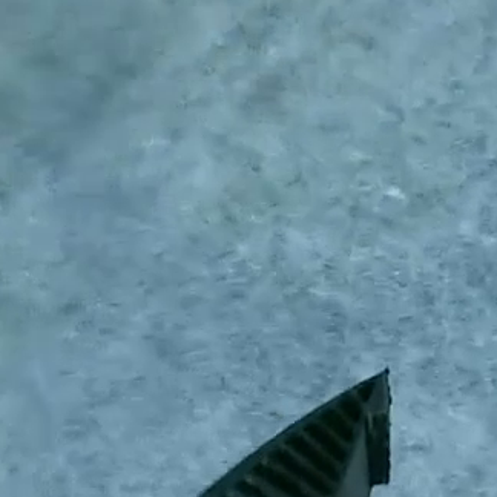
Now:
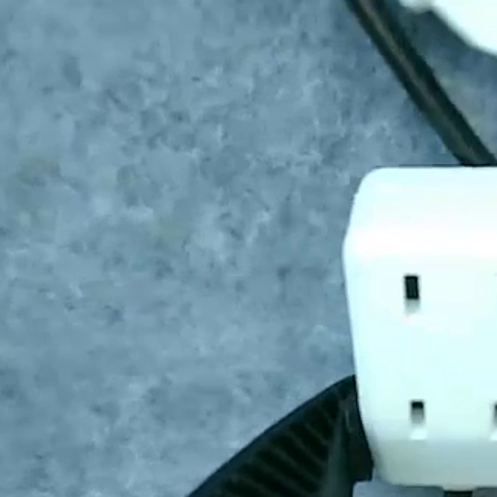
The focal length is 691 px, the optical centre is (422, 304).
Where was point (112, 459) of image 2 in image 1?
hidden
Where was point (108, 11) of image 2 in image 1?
out of view
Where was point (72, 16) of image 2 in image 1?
[496, 108]
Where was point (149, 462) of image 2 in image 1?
[402, 410]
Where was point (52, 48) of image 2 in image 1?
[474, 123]
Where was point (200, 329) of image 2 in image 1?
[481, 328]
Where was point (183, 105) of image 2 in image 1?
out of view
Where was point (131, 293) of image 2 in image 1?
[447, 289]
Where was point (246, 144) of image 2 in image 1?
out of view
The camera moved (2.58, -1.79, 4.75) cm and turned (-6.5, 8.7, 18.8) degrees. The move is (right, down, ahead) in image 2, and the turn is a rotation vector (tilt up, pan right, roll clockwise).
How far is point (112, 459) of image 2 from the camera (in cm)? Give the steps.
In image 1: hidden, so can't triangulate
Depth by eye: about 13.2 cm
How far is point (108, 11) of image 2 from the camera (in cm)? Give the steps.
In image 1: out of view, so can't triangulate
Depth by eye: about 9.8 cm
